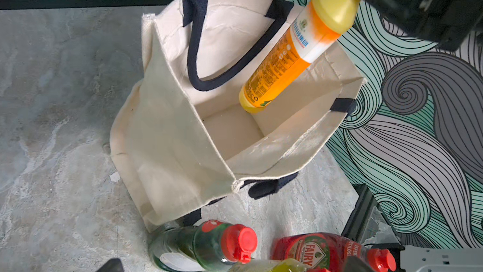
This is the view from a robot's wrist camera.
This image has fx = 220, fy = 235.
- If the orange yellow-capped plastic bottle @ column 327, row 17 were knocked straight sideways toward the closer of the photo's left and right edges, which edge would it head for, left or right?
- right
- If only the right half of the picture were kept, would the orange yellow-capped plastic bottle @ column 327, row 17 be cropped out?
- no
